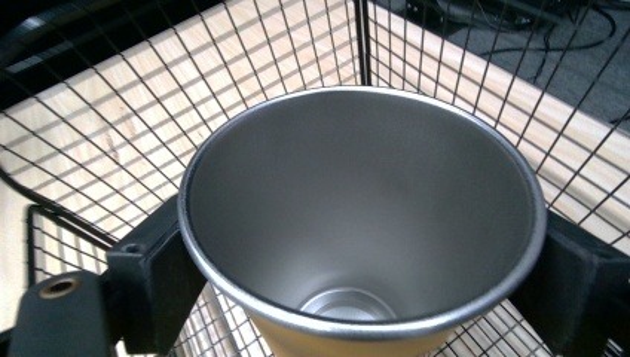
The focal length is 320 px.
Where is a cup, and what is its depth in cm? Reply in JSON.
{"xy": [357, 201], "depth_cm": 12.5}
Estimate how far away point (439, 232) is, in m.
0.101
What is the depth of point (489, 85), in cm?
27.8
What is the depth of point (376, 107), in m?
0.098
